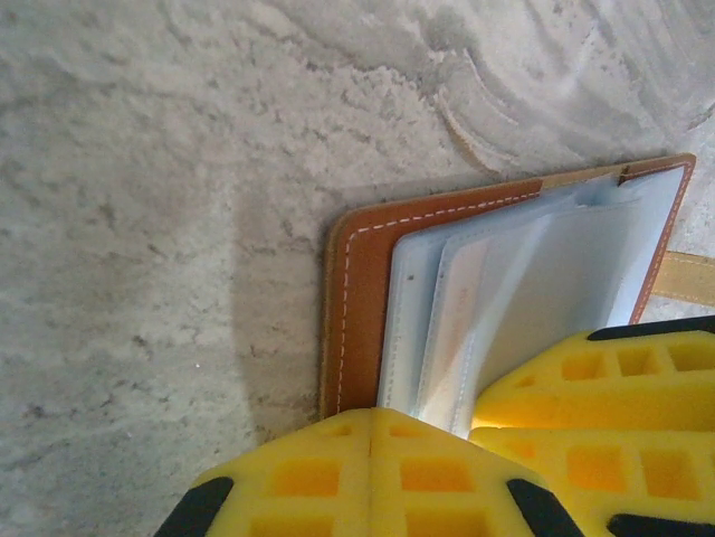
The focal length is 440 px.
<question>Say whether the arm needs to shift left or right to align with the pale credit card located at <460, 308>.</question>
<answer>right</answer>
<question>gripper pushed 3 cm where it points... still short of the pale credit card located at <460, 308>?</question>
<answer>no</answer>
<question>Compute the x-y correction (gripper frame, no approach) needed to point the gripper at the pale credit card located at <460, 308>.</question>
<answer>right: 2.0 cm, up: 2.2 cm</answer>
